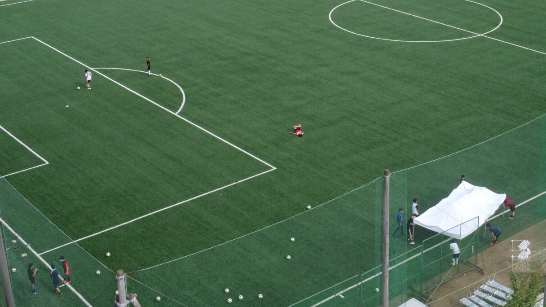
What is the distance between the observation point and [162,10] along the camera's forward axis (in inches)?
1947

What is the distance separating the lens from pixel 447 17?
4635cm

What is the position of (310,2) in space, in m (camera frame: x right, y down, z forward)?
(2.26, -8.98, 50.48)

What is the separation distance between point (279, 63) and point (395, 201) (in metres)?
23.1

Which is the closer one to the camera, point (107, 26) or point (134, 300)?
point (134, 300)

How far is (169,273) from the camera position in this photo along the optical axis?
17742 mm

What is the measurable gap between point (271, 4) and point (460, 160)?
32.4 metres

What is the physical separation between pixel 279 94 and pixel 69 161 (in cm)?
955

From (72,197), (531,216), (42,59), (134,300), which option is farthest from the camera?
(42,59)

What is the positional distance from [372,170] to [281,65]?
11.9m

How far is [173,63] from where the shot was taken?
40823 mm

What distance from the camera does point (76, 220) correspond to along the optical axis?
27.4 meters

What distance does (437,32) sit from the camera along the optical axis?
43.8 m

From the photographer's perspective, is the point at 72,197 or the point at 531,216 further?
the point at 72,197

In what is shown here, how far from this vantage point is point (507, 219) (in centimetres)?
1944

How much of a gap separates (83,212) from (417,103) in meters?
14.3

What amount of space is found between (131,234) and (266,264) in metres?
6.19

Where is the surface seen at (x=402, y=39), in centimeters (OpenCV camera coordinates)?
(662, -579, 4298)

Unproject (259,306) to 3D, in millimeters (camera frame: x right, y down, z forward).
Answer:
(-325, 3870, 21982)

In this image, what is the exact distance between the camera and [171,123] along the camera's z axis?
34.2m

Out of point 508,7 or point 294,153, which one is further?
point 508,7

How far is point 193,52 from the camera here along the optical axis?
1667 inches

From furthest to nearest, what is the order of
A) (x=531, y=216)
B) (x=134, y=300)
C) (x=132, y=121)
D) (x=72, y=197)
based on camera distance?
(x=132, y=121), (x=72, y=197), (x=531, y=216), (x=134, y=300)
